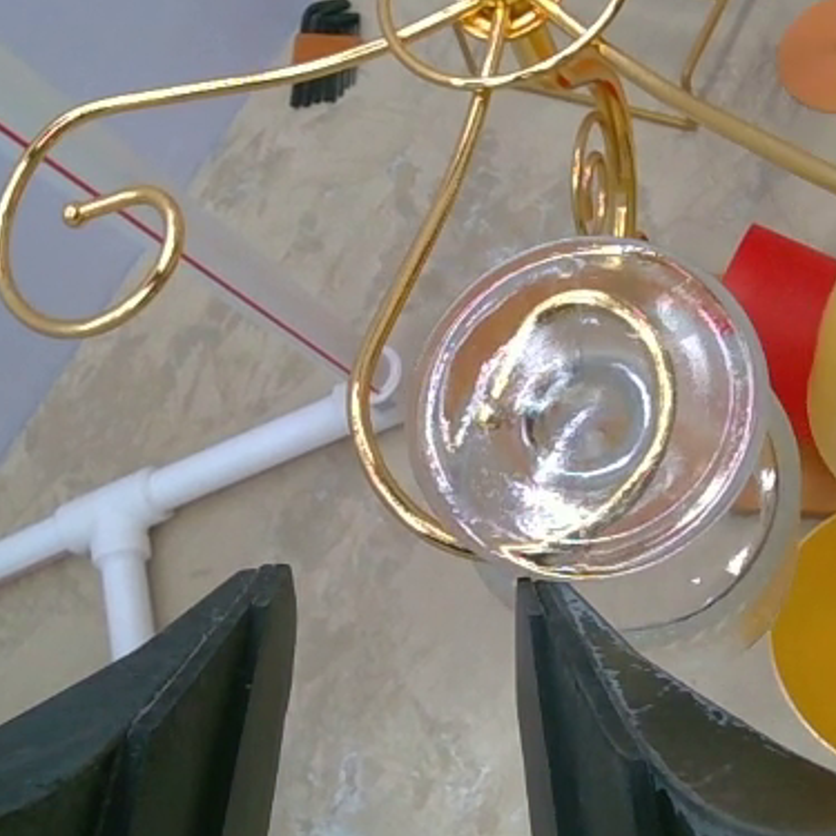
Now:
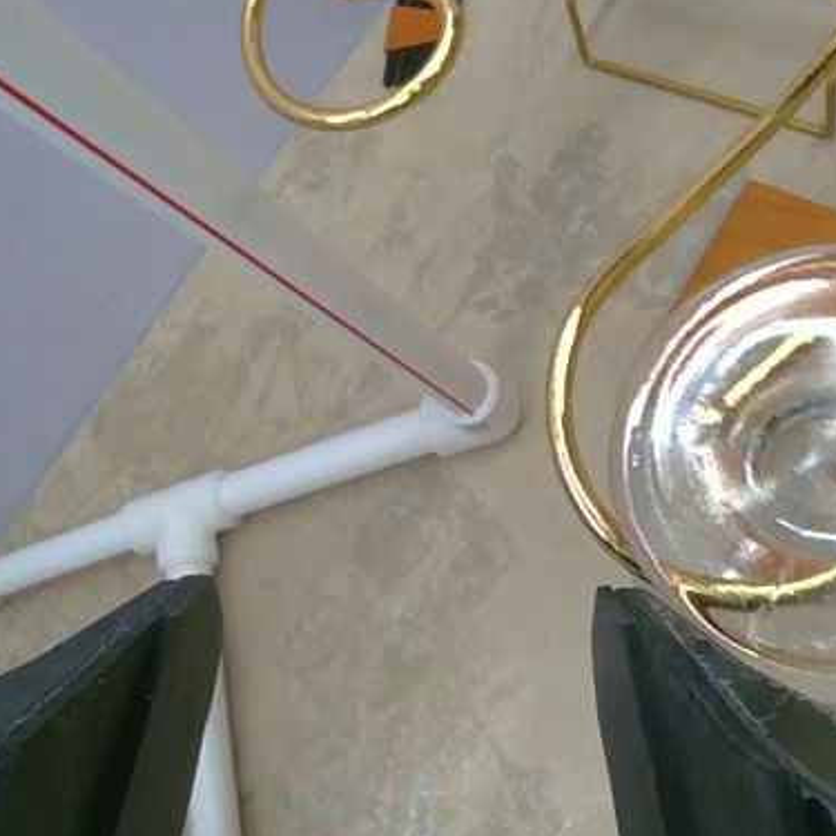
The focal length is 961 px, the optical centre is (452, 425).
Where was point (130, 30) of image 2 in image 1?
[47, 59]
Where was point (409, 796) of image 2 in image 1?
[338, 759]
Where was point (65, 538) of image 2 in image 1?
[2, 543]
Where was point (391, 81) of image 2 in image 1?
[298, 102]
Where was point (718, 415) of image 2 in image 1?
moved
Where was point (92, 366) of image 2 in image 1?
[24, 381]
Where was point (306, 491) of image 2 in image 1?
[230, 481]
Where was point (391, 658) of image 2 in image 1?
[316, 632]
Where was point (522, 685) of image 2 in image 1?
[439, 645]
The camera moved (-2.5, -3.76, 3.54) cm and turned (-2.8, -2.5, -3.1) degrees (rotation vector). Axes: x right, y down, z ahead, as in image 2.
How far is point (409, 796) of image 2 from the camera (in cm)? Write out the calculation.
Same point in image 1: (338, 759)
Lens distortion: small
With the camera's turn undone = (338, 759) rotated by (2.8, 2.5, 3.1) degrees = (365, 700)
Disparity in y = 700 - 796 = -96 px
Pixels from centre = 700 - 425 = 275 px
Depth = (focal length · move down - pixels from centre · move ahead) / disparity = (961 · (-3.76) - 275 · 3.54) / (-96) = (-3613.36 - 973.5) / (-96) = -4586.86 / (-96) = 47.8 cm
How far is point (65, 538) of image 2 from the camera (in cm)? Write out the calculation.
Same point in image 1: (2, 543)
Lens distortion: small
With the camera's turn undone = (2, 543) rotated by (2.8, 2.5, 3.1) degrees = (50, 471)
Disparity in y = 471 - 538 = -67 px
Pixels from centre = 471 - 425 = 46 px
Depth = (focal length · move down - pixels from centre · move ahead) / disparity = (961 · (-3.76) - 46 · 3.54) / (-67) = (-3613.36 - 162.84) / (-67) = -3776.2 / (-67) = 56.4 cm
